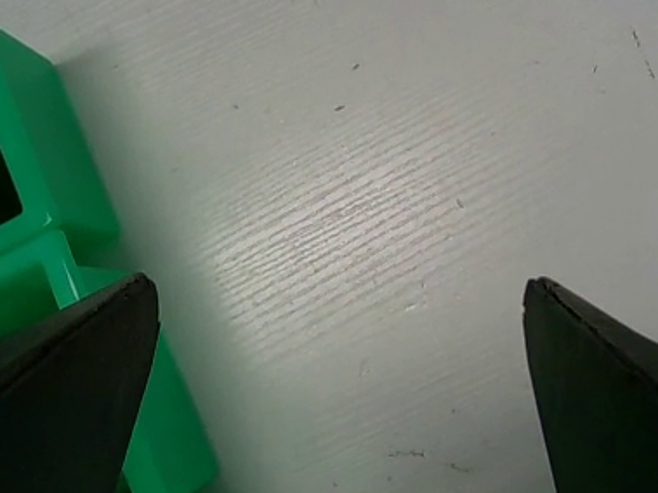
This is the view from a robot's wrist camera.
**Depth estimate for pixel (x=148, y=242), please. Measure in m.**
0.336

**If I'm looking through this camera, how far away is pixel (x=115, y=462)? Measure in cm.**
13.0

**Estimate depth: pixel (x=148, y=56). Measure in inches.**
13.6

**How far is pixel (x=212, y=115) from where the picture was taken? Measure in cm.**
33.7

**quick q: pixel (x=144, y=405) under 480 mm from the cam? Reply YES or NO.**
YES

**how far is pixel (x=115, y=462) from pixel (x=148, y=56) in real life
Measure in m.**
0.262

